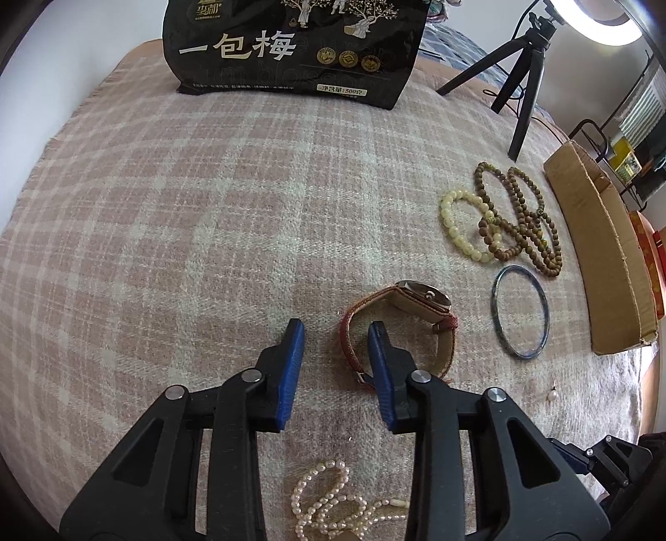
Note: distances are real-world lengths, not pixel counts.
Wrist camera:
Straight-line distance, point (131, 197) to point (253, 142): 98 mm.
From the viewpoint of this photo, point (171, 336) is 108 mm away.
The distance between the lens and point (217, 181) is 150 mm.
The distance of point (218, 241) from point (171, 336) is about 59 mm.
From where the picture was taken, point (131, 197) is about 133 mm away.
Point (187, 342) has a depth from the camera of 109 mm.
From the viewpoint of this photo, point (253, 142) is 168 mm away.
